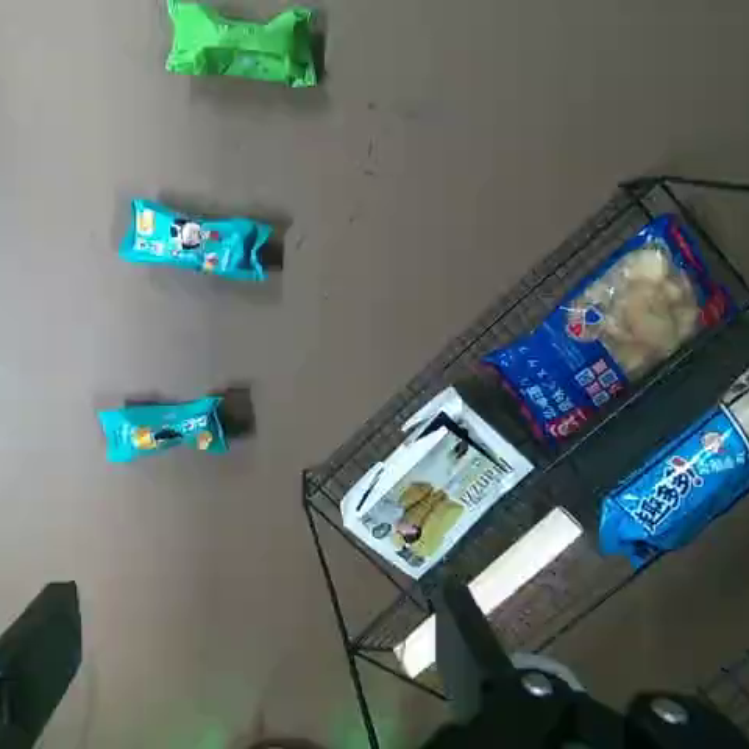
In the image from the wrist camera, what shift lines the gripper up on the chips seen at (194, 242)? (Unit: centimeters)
Left: 8.0 cm; up: 12.7 cm
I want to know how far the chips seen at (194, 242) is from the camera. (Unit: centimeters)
Approximately 52.2 cm
